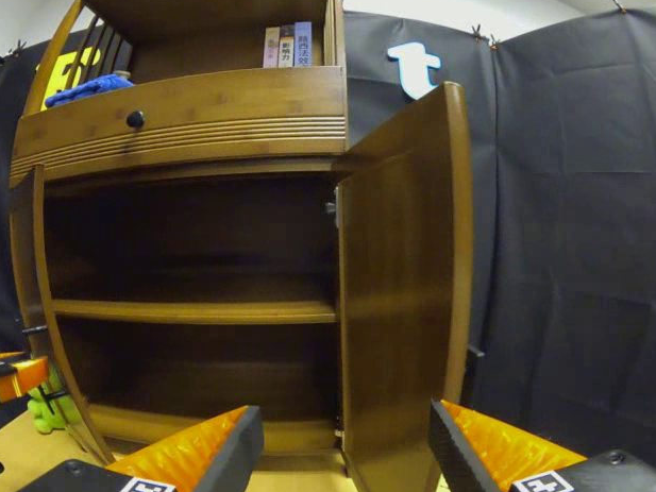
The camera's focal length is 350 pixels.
Between the point at (168, 175) and the point at (400, 12), which is nearer the lens?

point at (168, 175)

The point at (455, 295) — depth in cm? Just the number.

15.7

Which one is farther, camera-wise: the point at (427, 237) or the point at (511, 189)?

point at (511, 189)

Work out how far the point at (385, 45) is from the camera's viewpoint. Answer in cm. Just the number.

103.7

The point at (131, 307) is how far from the camera in cm? Just the number.

47.0

